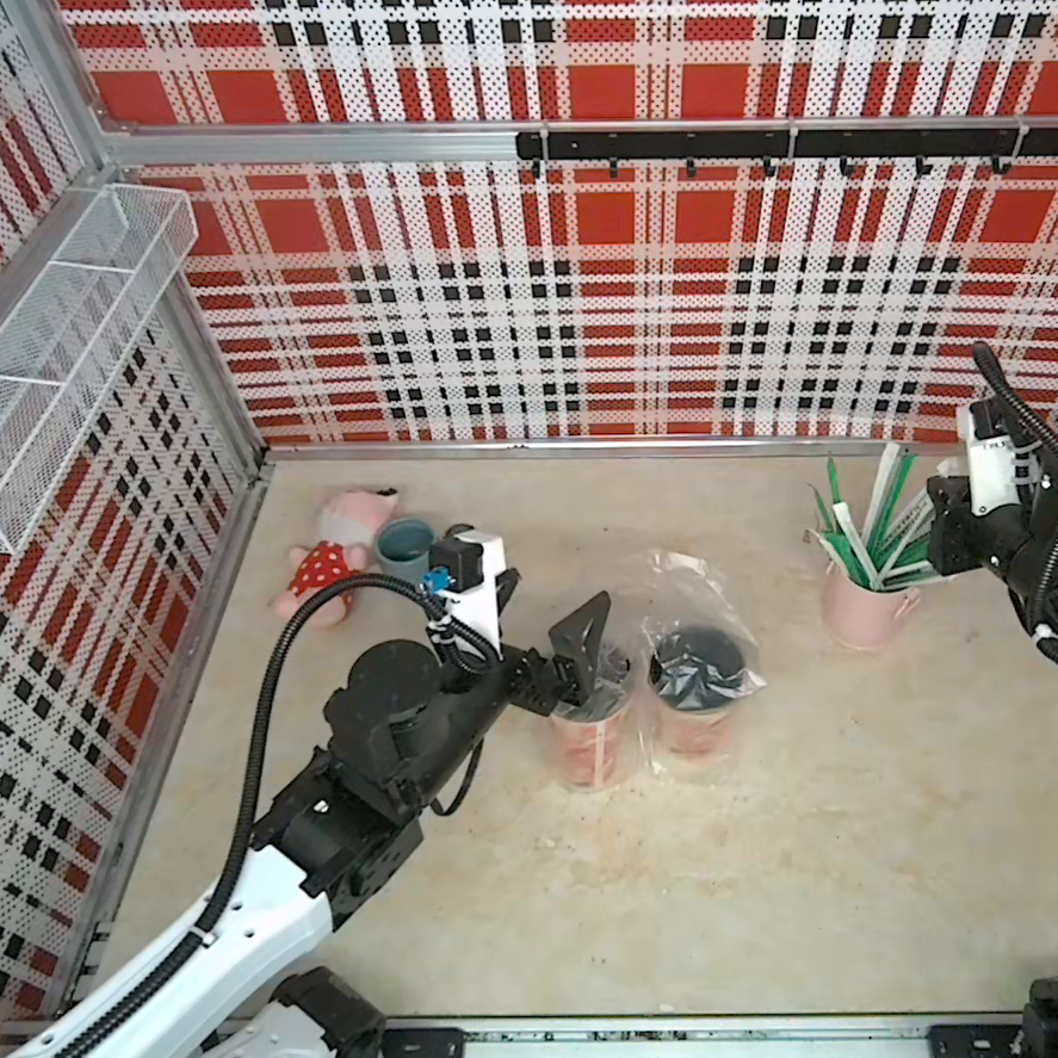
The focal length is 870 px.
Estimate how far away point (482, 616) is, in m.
0.62
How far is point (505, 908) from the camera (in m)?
0.84
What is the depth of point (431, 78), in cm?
87.9
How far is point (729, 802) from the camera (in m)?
0.91
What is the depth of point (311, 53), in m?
0.86
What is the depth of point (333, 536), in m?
1.05
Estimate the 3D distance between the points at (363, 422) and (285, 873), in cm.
84.0
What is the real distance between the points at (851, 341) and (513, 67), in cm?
55.2
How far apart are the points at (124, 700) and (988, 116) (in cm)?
112.8
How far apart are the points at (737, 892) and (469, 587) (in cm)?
45.6
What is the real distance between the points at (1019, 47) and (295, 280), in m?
0.83
